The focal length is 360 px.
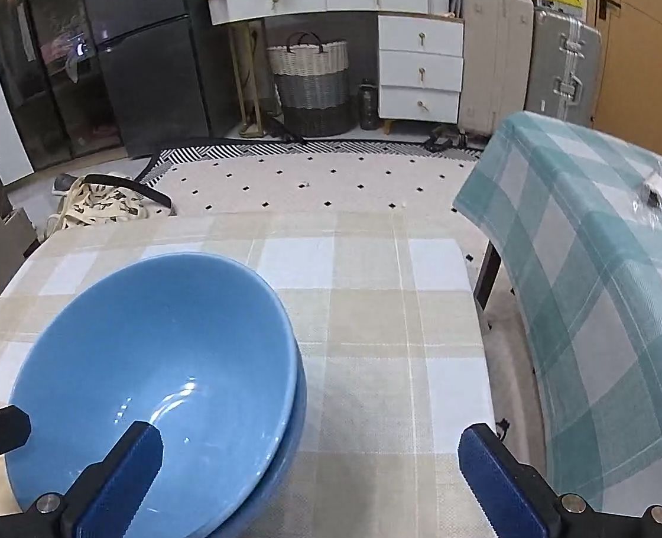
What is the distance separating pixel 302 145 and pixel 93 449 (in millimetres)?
1481

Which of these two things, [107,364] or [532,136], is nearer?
[107,364]

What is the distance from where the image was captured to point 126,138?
153.9 centimetres

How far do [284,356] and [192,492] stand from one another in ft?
0.331

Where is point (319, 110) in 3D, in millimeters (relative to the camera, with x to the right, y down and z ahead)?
(-42, -698, 1487)

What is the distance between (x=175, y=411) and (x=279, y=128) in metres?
1.610

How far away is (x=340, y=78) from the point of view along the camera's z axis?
1.431 meters

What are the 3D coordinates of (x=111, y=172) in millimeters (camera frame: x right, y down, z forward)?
(-1066, -522, 1519)

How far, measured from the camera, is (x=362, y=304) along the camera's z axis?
311mm

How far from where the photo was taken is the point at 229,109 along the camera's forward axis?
1634mm

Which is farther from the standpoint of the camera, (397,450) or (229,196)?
(229,196)

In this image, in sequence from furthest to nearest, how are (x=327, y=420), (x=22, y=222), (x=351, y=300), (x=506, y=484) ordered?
(x=22, y=222) > (x=351, y=300) > (x=327, y=420) > (x=506, y=484)

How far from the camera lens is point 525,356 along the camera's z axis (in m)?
0.682

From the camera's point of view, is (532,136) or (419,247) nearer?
(419,247)

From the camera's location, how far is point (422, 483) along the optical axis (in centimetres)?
19.3

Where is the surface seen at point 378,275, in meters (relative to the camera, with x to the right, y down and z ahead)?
(0.044, 0.005, 0.338)

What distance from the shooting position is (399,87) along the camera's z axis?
1382 mm

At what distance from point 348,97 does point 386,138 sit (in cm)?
26.4

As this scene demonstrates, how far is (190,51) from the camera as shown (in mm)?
1255

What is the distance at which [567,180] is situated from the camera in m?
0.325

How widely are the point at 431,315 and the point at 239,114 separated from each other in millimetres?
1770

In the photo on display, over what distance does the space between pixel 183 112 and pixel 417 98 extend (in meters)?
1.020

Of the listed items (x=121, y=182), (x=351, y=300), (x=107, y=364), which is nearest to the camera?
(x=107, y=364)
